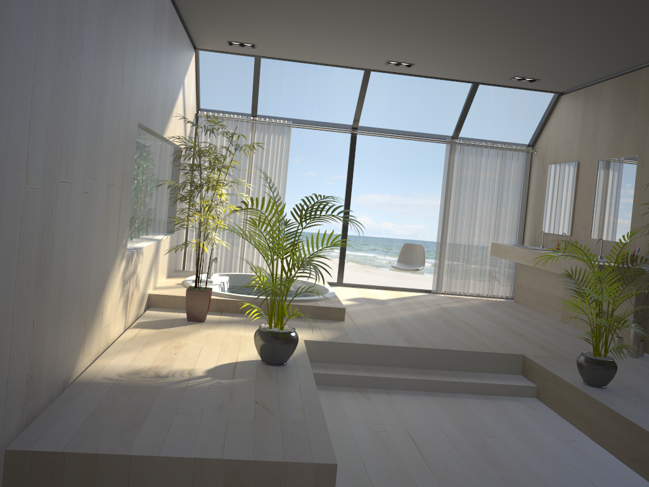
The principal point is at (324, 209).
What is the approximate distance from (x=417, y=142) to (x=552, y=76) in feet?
37.4

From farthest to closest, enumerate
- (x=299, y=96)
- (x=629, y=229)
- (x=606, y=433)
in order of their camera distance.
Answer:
(x=299, y=96) > (x=629, y=229) > (x=606, y=433)

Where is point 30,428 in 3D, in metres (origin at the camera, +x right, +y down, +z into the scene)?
(-1.29, 0.96, 2.46)

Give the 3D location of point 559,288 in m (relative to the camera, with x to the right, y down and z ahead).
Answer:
(2.71, 0.90, 6.46)

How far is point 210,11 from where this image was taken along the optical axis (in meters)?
5.18

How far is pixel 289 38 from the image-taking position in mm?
5803

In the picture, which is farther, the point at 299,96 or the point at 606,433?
the point at 299,96

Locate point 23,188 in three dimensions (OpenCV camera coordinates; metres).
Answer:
(-1.21, -0.09, 2.25)

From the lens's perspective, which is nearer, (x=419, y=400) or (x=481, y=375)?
(x=419, y=400)

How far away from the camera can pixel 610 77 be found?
19.9 ft

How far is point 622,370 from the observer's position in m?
4.45

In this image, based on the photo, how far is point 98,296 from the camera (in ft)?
11.4

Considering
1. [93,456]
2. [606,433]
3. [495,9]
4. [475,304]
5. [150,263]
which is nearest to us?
[93,456]

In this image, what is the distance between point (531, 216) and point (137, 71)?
5595 mm

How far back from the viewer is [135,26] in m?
3.77

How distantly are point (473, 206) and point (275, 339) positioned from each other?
463 cm

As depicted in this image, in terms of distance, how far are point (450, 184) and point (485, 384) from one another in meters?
3.63

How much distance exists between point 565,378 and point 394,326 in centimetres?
165

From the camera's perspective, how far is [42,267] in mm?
2531

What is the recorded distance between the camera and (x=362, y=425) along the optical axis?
3.52 m

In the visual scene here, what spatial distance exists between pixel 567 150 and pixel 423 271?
11.2m

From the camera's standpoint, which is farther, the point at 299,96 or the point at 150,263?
the point at 299,96

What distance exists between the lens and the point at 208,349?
3945 millimetres
